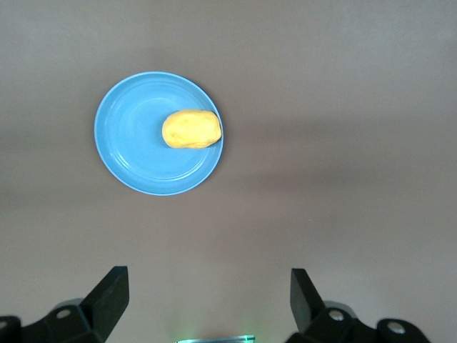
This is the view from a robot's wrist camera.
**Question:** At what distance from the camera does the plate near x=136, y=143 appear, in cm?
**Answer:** ~45.1 centimetres.

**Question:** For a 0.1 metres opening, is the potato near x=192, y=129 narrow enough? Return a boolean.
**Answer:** True

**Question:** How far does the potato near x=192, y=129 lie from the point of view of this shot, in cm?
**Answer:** ~41.3 centimetres.

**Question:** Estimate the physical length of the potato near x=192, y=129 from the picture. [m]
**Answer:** ~0.089 metres.

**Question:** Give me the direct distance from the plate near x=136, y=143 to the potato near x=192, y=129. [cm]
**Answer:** ~10.6 centimetres.

